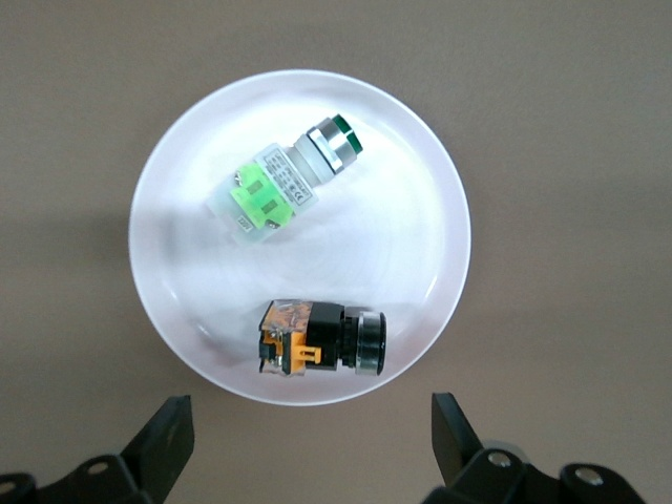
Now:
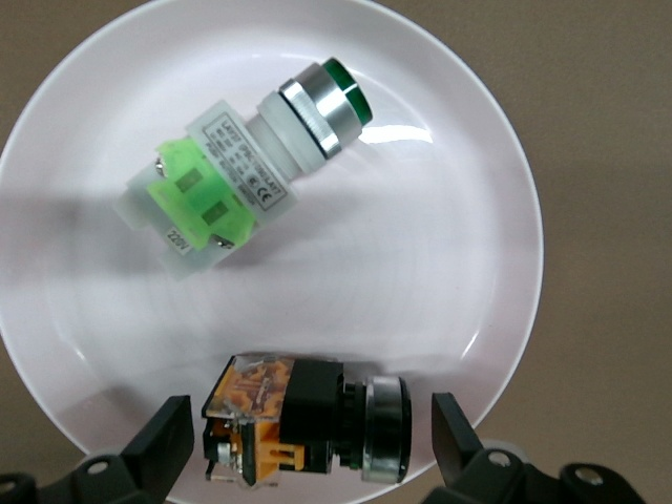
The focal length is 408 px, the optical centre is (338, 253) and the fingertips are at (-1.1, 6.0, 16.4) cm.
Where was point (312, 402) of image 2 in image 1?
[325, 322]
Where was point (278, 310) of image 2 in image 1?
[302, 271]
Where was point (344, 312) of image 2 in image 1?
[345, 273]
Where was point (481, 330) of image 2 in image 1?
[434, 285]
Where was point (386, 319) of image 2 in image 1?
[373, 278]
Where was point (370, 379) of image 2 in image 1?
[361, 313]
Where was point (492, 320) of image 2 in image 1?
[441, 279]
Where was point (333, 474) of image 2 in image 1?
[338, 370]
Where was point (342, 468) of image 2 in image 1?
[344, 367]
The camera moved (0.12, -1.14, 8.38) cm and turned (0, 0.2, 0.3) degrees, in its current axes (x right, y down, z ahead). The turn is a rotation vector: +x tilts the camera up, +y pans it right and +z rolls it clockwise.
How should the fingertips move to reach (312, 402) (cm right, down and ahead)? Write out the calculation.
Same point in image 1: (325, 322)
Lens distortion: small
With the camera's turn undone = (325, 322) rotated by (0, -0.2, -0.3) degrees = (324, 322)
Parallax in y = 322 - 402 = -80 px
Pixels from centre = 322 - 253 = 69 px
Depth = (focal length * move down - pixels from centre * move ahead) / parallax = (408 * (-1.14) - 69 * 8.38) / (-80) = (-465.12 - 578.22) / (-80) = -1043.34 / (-80) = 13.0 cm
Right of the camera = (x - centre x) * depth / focal length = (312 - 338) * 13.0 / 408 = -0.8 cm
Down from the camera = (y - centre y) * depth / focal length = (402 - 253) * 13.0 / 408 = 4.7 cm
From the fingertips = (right, down, depth) - fingertips = (-0.8, 4.7, 13.0) - (-1.1, 6.0, 16.4) = (0.3, -1.3, -3.4) cm
Between the fingers? maybe
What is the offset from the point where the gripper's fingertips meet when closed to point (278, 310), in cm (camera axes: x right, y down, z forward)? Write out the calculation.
Same point in image 1: (302, 271)
Lens distortion: small
With the camera's turn undone = (302, 271) rotated by (0, -0.2, -0.3) degrees = (301, 271)
Parallax in y = 271 - 310 = -39 px
Pixels from centre = 271 - 253 = 18 px
Depth = (focal length * move down - pixels from centre * move ahead) / parallax = (408 * (-1.14) - 18 * 8.38) / (-39) = (-465.12 - 150.84) / (-39) = -615.96 / (-39) = 15.8 cm
Right of the camera = (x - centre x) * depth / focal length = (278 - 338) * 15.8 / 408 = -2.3 cm
Down from the camera = (y - centre y) * depth / focal length = (310 - 253) * 15.8 / 408 = 2.2 cm
From the fingertips = (right, down, depth) - fingertips = (-2.3, 2.2, 15.8) - (-1.1, 6.0, 16.4) = (-1.2, -3.8, -0.6) cm
Between the fingers? no
